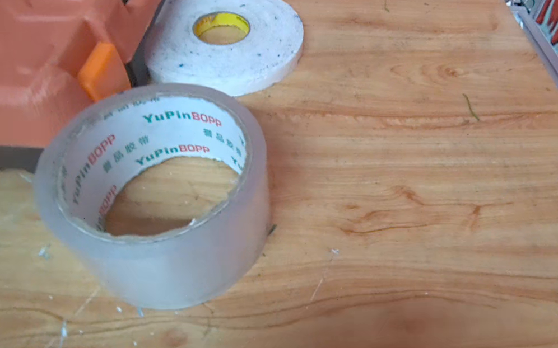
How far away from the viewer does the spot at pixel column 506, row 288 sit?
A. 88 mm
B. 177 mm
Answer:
B
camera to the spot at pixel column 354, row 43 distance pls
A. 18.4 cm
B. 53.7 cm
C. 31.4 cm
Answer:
C
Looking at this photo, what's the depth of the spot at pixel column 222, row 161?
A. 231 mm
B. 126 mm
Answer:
A
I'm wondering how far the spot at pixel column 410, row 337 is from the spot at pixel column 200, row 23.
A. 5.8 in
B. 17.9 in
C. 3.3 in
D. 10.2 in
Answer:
D
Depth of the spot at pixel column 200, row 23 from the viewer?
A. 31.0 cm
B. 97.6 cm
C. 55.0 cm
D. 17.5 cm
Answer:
A
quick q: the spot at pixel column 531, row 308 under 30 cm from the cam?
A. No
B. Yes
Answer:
B
